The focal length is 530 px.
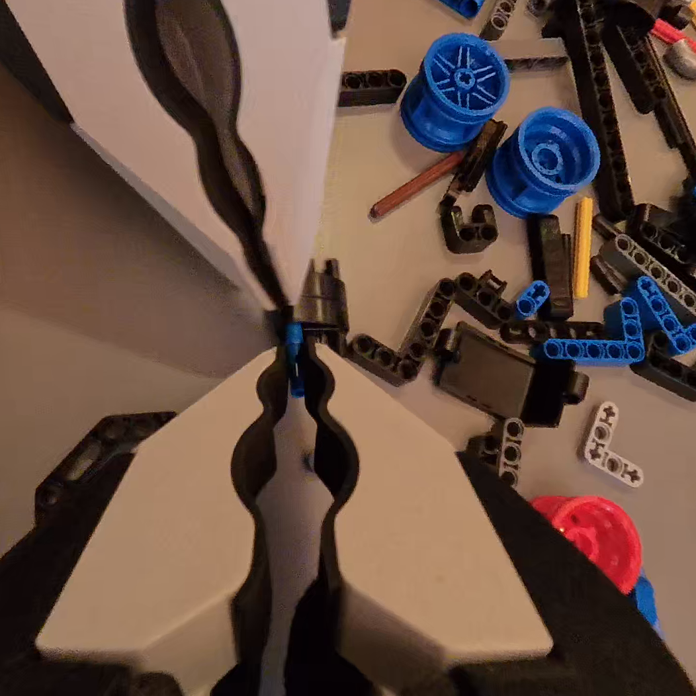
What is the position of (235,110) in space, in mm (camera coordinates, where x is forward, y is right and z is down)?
(113, -24, -48)

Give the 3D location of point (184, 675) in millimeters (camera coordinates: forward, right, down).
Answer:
(62, -21, 42)

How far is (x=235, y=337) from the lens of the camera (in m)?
0.164

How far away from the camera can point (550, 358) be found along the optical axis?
18.4 cm

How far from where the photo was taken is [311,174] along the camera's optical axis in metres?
0.125

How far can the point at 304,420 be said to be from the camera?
16.3cm

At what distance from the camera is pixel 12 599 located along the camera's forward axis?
6.2 centimetres

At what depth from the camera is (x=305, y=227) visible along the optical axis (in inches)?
5.22

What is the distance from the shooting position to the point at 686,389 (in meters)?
0.200

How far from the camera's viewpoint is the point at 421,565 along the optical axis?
7.3 centimetres

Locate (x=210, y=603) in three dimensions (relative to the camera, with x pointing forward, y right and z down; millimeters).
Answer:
(64, -18, 33)

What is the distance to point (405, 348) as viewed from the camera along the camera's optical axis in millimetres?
173
